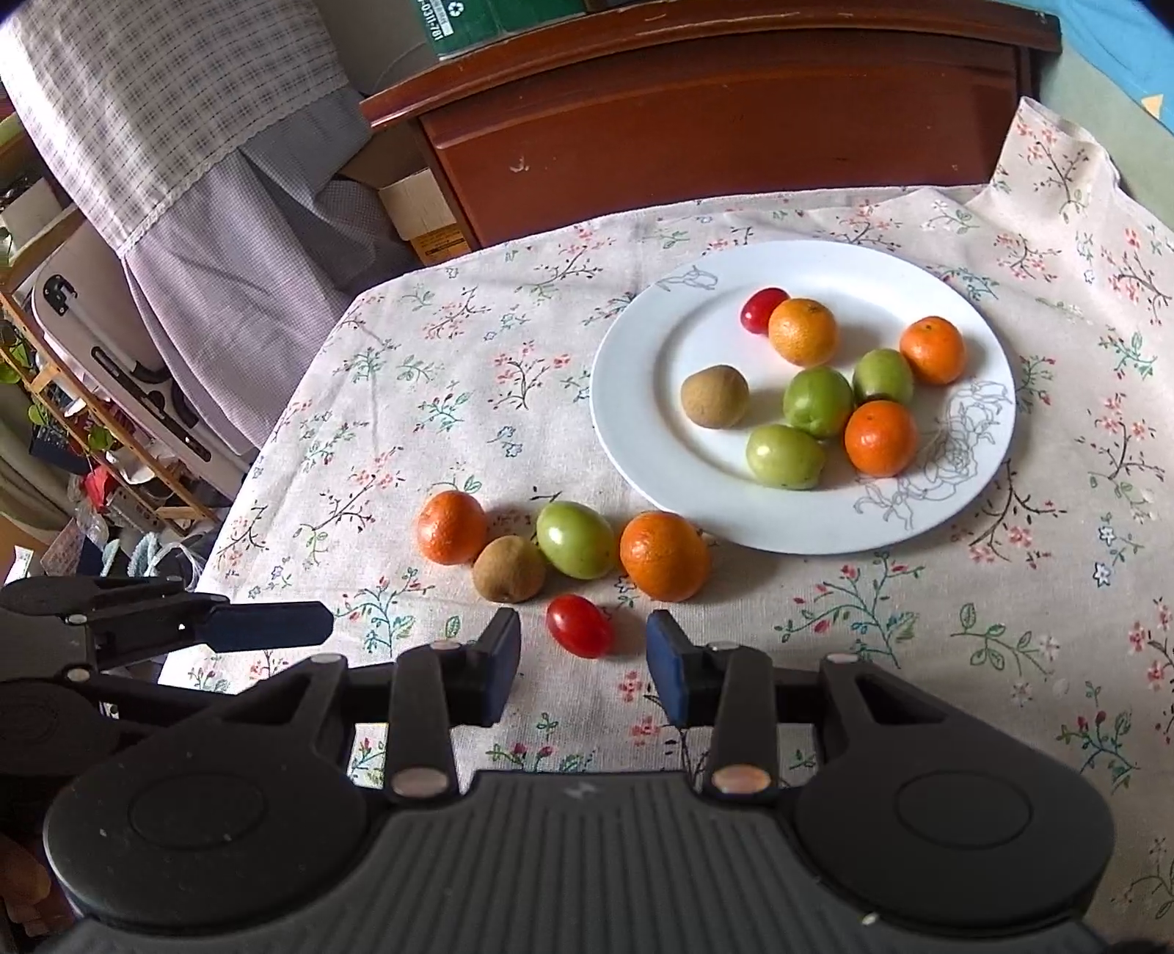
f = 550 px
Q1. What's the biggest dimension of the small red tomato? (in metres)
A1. 0.03 m

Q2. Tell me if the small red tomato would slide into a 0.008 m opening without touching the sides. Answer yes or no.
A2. no

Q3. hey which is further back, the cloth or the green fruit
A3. the cloth

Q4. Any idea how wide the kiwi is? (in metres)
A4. 0.03 m

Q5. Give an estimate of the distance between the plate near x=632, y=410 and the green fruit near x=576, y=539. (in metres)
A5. 0.07 m

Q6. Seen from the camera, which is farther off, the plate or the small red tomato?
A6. the plate

